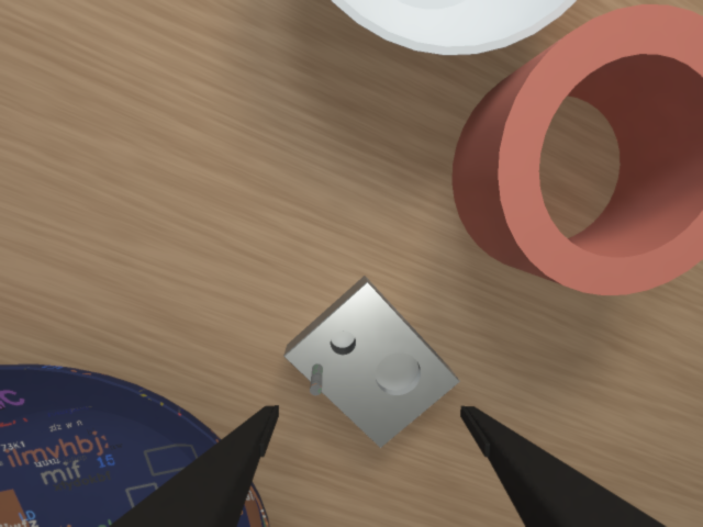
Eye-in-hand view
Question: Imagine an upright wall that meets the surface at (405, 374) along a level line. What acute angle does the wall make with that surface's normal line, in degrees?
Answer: 0°

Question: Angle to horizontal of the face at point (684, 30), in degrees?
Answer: 0°

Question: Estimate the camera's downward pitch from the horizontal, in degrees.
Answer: 79°

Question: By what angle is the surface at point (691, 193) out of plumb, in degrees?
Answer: 0°

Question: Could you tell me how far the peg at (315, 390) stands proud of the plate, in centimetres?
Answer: 2.0 cm

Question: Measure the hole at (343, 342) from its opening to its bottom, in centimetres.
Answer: 0.9 cm

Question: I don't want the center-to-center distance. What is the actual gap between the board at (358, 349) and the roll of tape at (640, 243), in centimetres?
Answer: 5.6 cm

